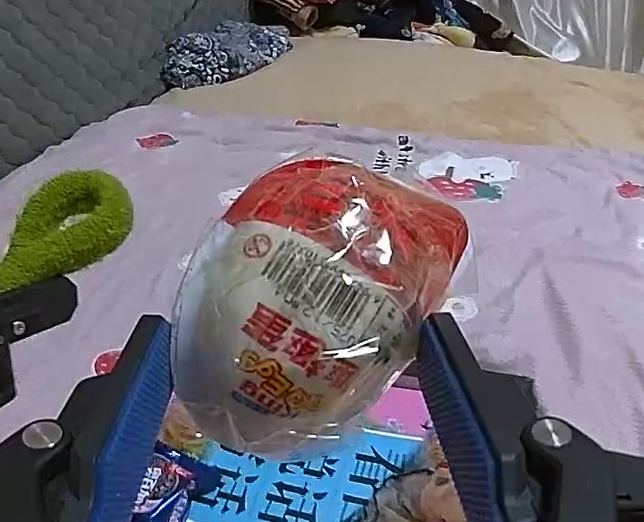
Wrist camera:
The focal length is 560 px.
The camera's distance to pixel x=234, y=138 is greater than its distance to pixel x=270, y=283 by 30in.
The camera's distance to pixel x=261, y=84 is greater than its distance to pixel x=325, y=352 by 42in.
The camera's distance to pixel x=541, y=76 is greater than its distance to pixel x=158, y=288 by 27in.
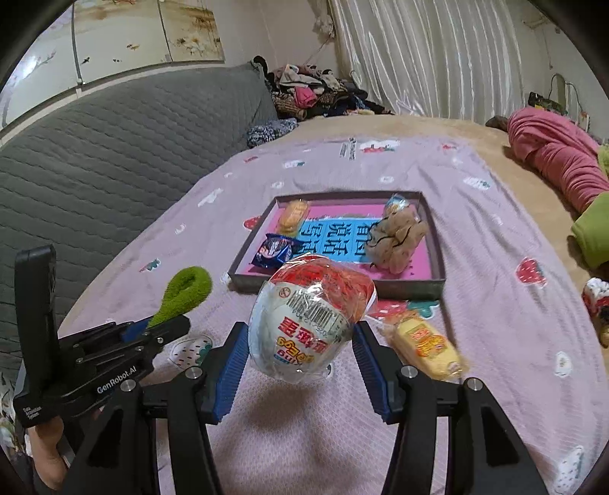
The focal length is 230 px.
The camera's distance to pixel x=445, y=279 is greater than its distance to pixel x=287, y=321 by 6in.
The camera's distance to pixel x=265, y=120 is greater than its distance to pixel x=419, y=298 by 42in.
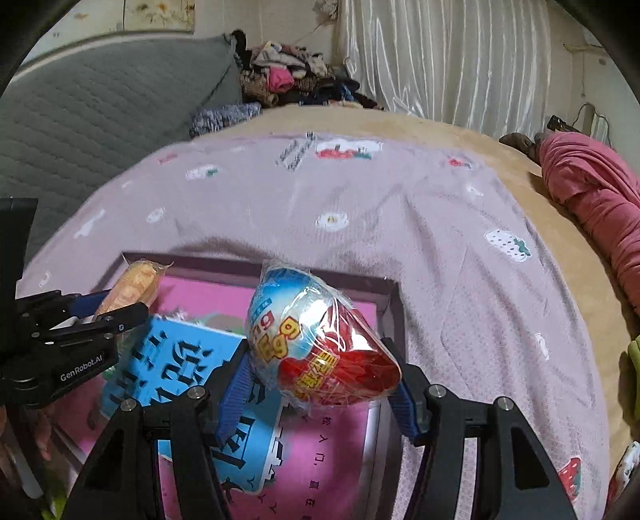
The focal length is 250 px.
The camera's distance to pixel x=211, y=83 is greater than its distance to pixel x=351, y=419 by 28in.
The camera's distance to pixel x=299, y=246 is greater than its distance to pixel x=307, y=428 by 4in.
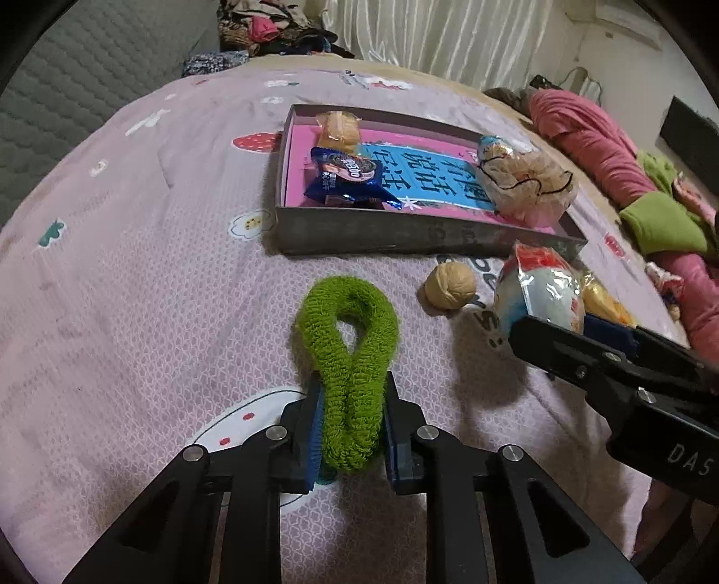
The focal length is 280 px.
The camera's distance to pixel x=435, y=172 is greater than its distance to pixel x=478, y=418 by 6in.
